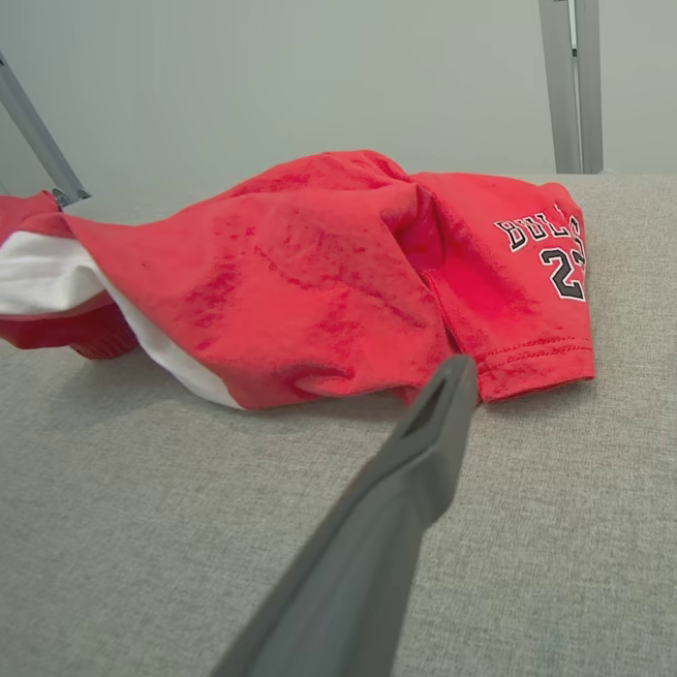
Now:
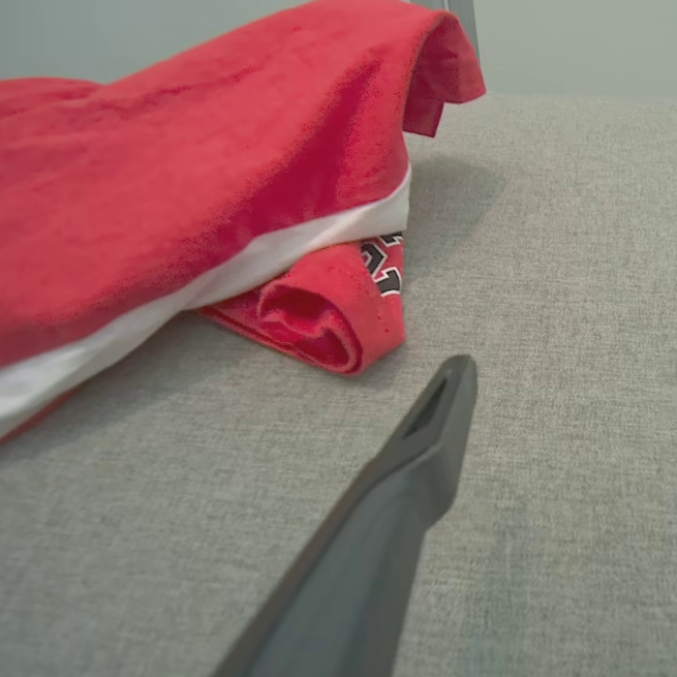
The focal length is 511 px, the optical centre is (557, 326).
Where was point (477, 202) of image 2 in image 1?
[654, 259]
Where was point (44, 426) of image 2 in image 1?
[373, 406]
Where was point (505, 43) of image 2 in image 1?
[625, 128]
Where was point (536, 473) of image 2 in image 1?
out of view
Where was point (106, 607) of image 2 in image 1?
[448, 524]
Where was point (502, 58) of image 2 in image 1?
[621, 140]
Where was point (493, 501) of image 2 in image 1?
out of view
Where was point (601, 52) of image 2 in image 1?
out of view
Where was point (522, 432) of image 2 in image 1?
out of view
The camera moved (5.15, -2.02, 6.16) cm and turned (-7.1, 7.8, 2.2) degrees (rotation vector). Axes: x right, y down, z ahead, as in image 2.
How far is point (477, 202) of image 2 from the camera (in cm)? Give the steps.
Same point in image 1: (654, 259)
Lens distortion: small
Corrected for the turn = (654, 259) rotated by (7.1, -7.8, -2.2) degrees = (581, 192)
Disparity in x = 581 - 477 = 104 px
Pixels from centre = 581 - 557 = 24 px
Depth = (focal length · move right - pixels from centre · move ahead) / disparity = (511 · 5.15 - 24 · 6.16) / 104 = (2631.65 - 147.84) / 104 = 2483.81 / 104 = 23.9 cm
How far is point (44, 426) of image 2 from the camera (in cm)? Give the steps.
Same point in image 1: (373, 406)
Lens distortion: too large to triangulate
Depth by eye ≈ 15.5 cm
